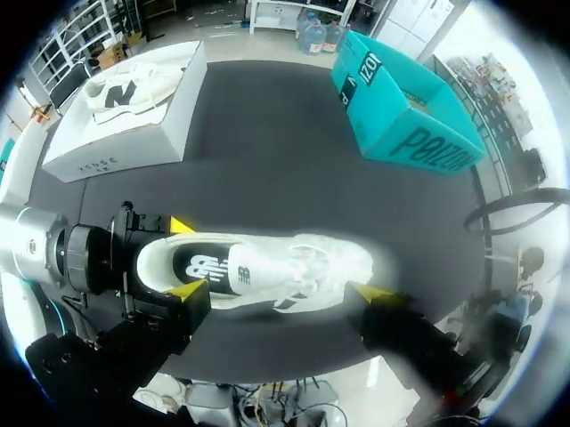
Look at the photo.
How far off is the surface at [302, 139] from whoever took this picture? Tell me briefly.
About 12.7 inches from the camera.
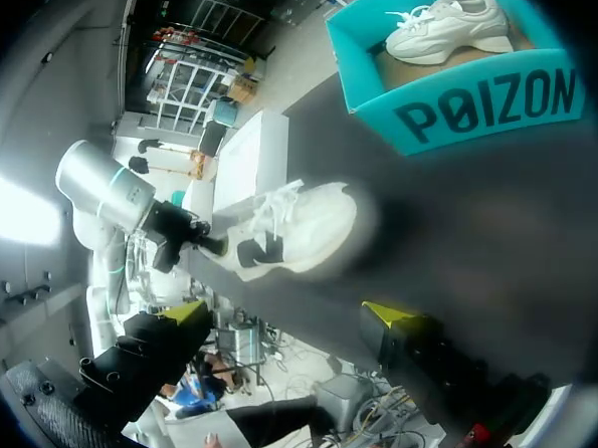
How far off is the sneaker near [293, 232] from whoever took this picture? Tell me briefly.
About 10.8 inches from the camera.
